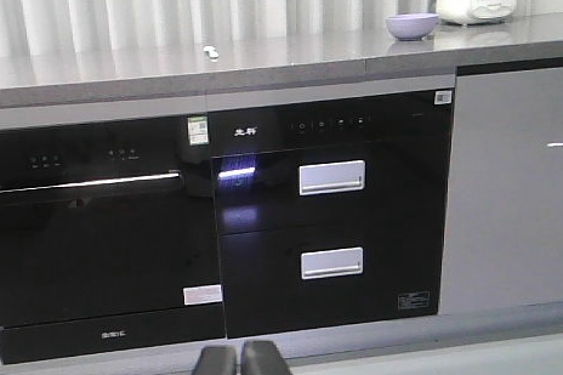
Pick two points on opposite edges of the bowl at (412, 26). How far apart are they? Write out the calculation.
Actual size ~ 11.4 cm
Endpoints: (387, 26), (433, 26)
Size in pixels = 433 - 387 = 46 px
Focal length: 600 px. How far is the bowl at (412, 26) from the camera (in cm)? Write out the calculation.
Depth = focal length * actual size / size in pixels = 600 * 11.4 / 46 = 148.7 cm
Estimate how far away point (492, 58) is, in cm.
139.0
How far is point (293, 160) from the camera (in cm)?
145.6
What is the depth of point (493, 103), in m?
1.45
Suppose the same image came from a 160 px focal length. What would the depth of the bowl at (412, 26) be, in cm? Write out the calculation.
Depth = focal length * actual size / size in pixels = 160 * 11.4 / 46 = 39.7 cm
